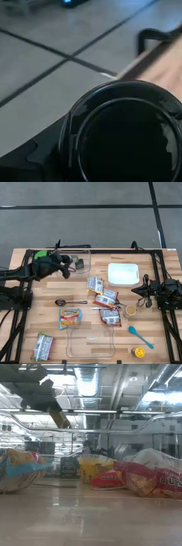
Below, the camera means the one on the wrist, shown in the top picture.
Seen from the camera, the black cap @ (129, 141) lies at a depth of 6.5cm.
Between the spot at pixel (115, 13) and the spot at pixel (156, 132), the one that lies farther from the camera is the spot at pixel (115, 13).
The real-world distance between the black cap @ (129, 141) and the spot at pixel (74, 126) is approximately 1.8cm.
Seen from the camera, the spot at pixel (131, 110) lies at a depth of 6.7cm.
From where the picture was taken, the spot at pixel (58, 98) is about 182.8cm away.
